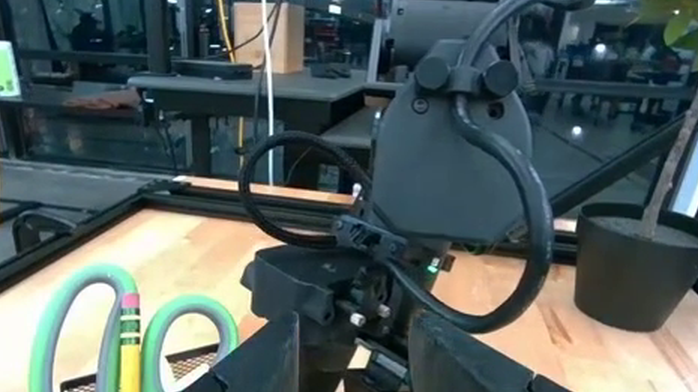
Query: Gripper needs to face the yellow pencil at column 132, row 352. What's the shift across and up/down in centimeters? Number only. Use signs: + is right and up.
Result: [-8, -4]
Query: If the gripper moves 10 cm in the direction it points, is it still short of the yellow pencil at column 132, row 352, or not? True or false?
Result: False.
